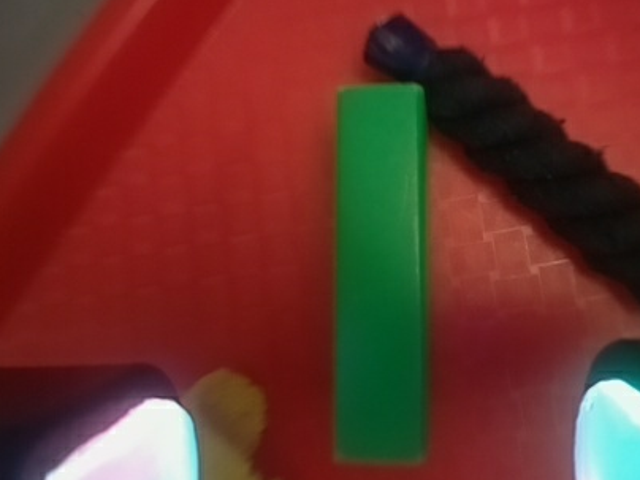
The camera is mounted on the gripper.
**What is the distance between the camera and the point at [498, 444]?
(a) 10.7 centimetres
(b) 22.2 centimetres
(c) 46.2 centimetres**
(a)

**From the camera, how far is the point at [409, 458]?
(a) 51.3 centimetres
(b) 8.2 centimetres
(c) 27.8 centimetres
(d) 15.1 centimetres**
(b)

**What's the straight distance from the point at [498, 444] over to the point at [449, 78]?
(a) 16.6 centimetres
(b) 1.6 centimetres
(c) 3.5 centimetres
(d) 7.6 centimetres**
(d)

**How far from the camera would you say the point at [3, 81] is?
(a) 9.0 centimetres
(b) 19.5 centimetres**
(b)

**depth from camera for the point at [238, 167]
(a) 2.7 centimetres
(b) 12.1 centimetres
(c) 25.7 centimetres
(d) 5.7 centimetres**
(b)

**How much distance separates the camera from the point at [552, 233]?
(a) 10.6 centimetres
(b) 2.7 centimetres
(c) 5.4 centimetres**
(a)

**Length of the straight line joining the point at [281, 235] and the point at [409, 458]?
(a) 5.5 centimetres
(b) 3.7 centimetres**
(a)

